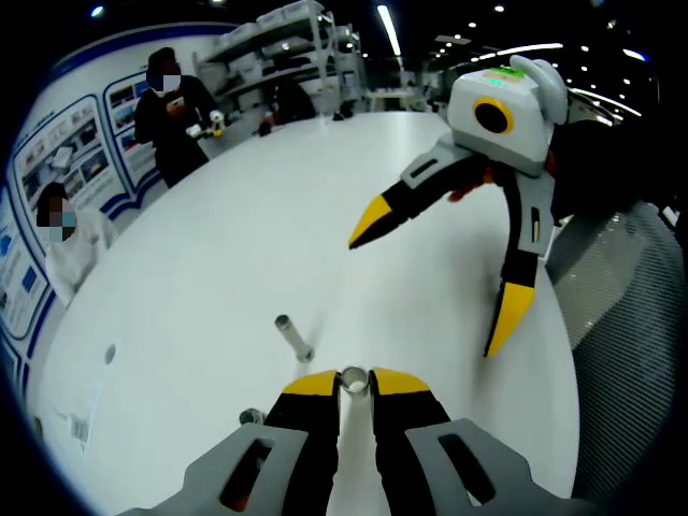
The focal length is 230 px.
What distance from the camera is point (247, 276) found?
27.3 cm

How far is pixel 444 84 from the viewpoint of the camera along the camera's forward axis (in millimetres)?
3199

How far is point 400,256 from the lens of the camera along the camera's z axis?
0.264 metres

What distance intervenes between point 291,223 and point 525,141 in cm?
32.5

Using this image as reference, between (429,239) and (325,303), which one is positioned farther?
(429,239)

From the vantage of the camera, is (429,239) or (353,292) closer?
(353,292)

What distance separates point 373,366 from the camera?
0.175m

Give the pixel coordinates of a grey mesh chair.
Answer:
(633, 321)

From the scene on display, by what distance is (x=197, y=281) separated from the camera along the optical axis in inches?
11.06

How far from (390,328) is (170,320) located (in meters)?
0.282

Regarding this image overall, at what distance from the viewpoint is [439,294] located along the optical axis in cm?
21.8

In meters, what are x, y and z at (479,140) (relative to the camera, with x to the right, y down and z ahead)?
(0.094, -0.089, 0.127)

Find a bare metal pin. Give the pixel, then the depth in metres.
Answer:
(292, 335), 0.156 metres

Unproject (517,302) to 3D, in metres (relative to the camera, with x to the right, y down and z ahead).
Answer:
(0.108, 0.025, 0.116)

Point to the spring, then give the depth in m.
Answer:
[352, 380], 0.115 m

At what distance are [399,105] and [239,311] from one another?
15.843ft

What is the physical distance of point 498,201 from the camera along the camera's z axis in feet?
1.085

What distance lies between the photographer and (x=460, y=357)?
0.167 meters

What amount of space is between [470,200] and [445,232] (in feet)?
0.378

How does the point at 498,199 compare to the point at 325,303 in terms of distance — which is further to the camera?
the point at 498,199
